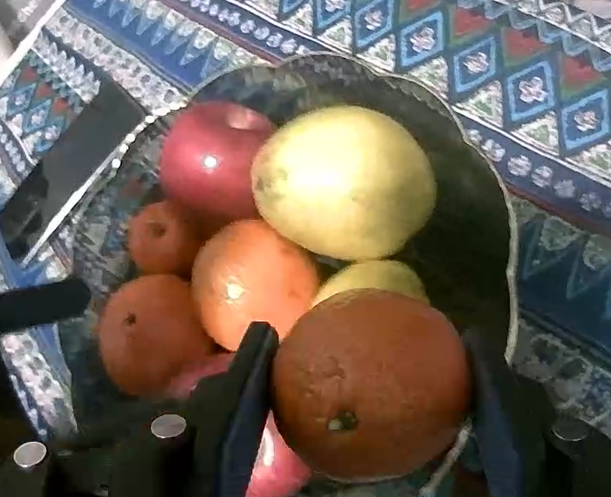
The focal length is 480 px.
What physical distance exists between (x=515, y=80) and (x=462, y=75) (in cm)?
3.1

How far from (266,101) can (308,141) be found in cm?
7.6

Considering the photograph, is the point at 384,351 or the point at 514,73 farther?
the point at 514,73

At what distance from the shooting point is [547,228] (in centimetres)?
20.7

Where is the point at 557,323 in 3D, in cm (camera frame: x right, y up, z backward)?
(10.7, -3.4, -18.4)

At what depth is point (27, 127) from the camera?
389 mm

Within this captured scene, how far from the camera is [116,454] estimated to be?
73 mm

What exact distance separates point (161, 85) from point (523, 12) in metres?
0.263

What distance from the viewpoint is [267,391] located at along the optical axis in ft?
0.349

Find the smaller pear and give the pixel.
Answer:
[373,278]

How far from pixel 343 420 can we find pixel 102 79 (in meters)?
0.379

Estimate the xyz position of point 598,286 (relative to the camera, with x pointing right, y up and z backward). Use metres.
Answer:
(0.125, -0.018, -0.178)

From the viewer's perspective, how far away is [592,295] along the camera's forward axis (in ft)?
0.585

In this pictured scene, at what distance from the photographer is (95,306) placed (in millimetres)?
270

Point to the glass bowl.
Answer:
[511,250]

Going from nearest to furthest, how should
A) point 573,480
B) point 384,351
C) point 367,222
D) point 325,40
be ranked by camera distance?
point 573,480
point 384,351
point 367,222
point 325,40

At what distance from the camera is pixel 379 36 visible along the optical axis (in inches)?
10.70

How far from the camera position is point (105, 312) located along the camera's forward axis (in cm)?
23.5

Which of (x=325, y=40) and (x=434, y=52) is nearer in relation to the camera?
(x=434, y=52)
